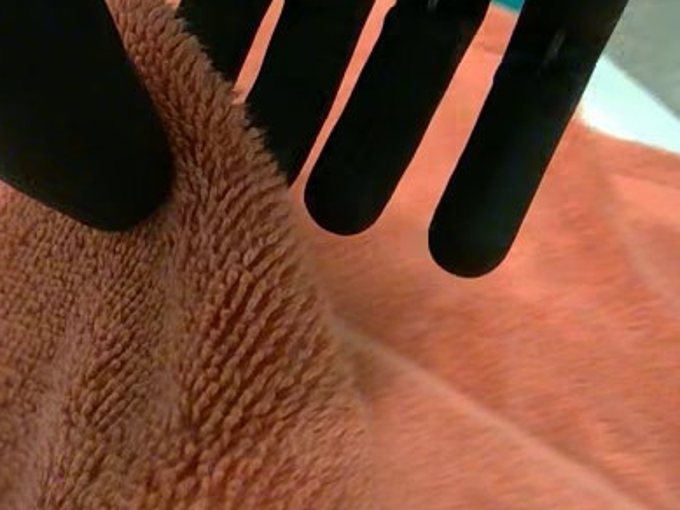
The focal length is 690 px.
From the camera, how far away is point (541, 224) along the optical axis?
0.966 feet

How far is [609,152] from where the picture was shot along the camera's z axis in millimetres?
362

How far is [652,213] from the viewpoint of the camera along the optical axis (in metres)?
0.340

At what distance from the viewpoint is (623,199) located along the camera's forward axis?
0.337 metres

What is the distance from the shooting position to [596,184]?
1.066 ft

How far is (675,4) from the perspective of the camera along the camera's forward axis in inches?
24.36

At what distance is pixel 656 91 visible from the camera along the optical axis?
0.634 m

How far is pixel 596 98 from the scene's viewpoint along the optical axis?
52.7 cm

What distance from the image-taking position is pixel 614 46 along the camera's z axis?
0.657 meters
